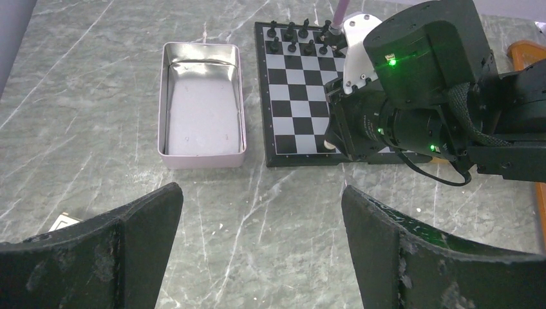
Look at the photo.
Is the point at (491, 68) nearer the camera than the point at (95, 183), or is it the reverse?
point at (491, 68)
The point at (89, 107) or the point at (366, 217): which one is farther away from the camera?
point at (89, 107)
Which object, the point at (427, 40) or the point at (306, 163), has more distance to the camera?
point at (306, 163)
